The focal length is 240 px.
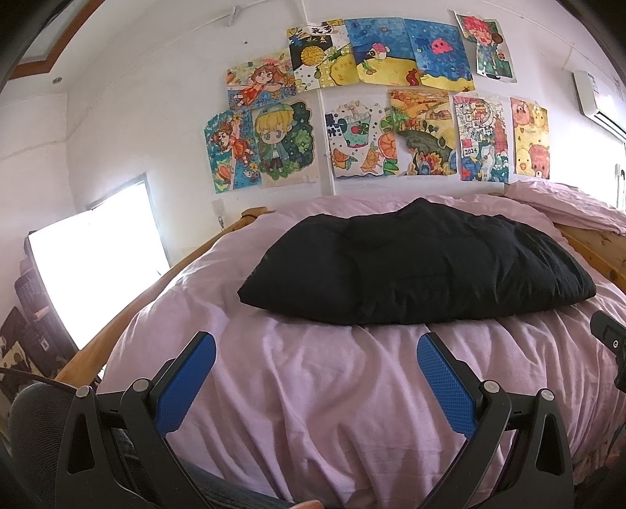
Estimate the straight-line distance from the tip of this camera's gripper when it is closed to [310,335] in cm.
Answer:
12.7

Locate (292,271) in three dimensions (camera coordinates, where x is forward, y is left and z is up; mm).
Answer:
(280, 23, -10)

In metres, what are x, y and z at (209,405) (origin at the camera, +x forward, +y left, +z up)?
(0.188, 0.100, -0.139)

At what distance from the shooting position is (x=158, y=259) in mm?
1274

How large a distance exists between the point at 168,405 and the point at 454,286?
26.0cm

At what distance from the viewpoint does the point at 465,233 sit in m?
0.260

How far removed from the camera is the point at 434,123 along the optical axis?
2.380 ft

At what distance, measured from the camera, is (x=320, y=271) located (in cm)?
28.1

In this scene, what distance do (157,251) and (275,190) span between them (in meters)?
0.885

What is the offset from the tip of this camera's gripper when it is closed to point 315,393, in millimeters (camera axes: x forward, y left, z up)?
(70, -4, -88)

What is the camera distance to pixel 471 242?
0.243 m

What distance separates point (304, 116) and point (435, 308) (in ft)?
2.857

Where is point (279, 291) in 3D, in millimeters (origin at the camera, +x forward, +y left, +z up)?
(266, 37, -32)

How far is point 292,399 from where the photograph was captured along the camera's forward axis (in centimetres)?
19.5

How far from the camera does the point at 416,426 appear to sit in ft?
0.511

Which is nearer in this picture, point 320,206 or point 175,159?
point 320,206

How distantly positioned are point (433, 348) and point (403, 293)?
0.157m

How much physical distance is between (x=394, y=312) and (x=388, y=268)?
1.94 inches

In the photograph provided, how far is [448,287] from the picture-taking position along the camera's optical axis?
0.224 metres

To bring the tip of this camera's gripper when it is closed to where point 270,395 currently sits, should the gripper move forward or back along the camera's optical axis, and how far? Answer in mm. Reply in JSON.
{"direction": "forward", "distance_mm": 66}

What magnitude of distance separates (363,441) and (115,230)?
1789 mm

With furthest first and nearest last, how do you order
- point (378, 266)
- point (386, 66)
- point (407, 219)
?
point (386, 66)
point (407, 219)
point (378, 266)

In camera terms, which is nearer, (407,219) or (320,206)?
(407,219)

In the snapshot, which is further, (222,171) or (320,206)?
(222,171)

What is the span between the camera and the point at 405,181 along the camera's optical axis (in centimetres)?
86.3

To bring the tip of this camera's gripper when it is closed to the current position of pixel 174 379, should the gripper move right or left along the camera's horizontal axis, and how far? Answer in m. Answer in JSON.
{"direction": "left", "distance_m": 0.049}

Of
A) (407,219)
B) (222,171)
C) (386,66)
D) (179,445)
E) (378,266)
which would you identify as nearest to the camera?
(179,445)
